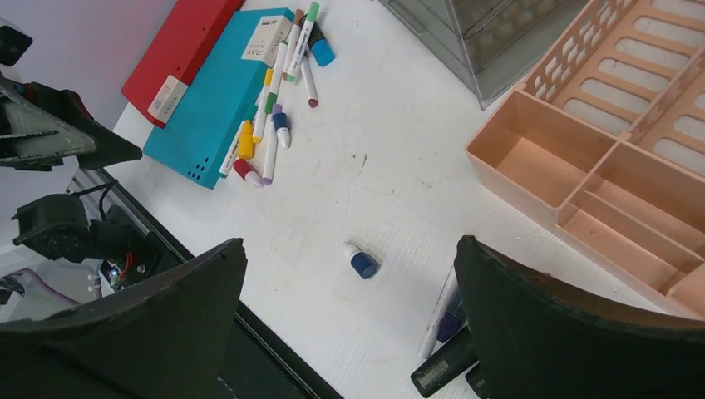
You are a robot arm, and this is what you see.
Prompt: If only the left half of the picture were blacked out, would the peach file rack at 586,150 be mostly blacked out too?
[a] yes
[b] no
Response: b

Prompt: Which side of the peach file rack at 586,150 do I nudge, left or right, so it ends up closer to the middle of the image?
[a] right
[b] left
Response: a

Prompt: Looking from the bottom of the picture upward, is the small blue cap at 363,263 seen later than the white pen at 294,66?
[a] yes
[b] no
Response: b

